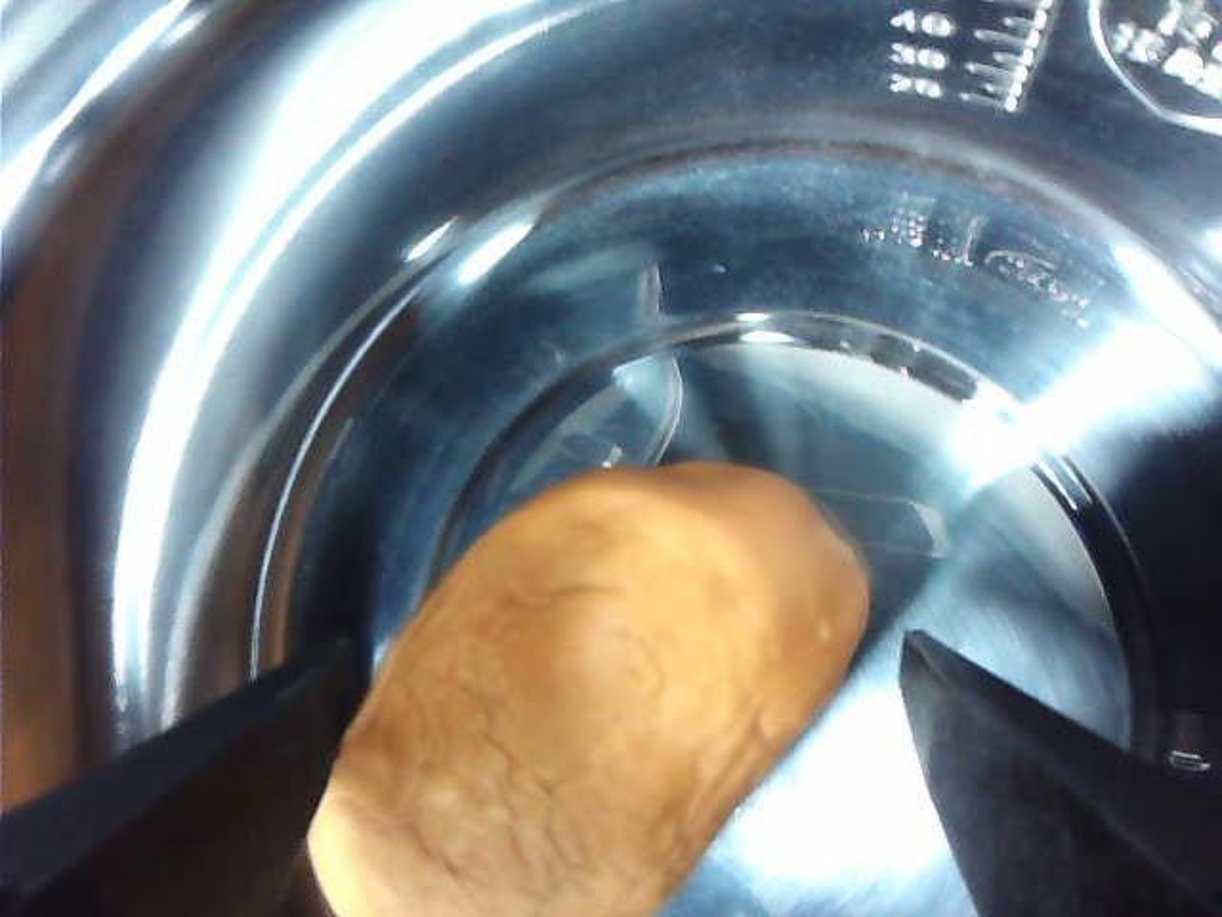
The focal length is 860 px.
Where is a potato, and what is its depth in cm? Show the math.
Pixel: (642, 635)
Edge pixels: (434, 593), (721, 825)
Apparent size = √((721 − 434)² + (825 − 593)²) = 369 px
Physical size ≈ 4.5 cm
Depth = focal length × physical size ÷ apparent size = 860 × 4.5 ÷ 369 = 10.5 cm
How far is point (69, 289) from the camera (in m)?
0.123
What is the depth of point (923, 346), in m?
0.147
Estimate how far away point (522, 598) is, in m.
0.103
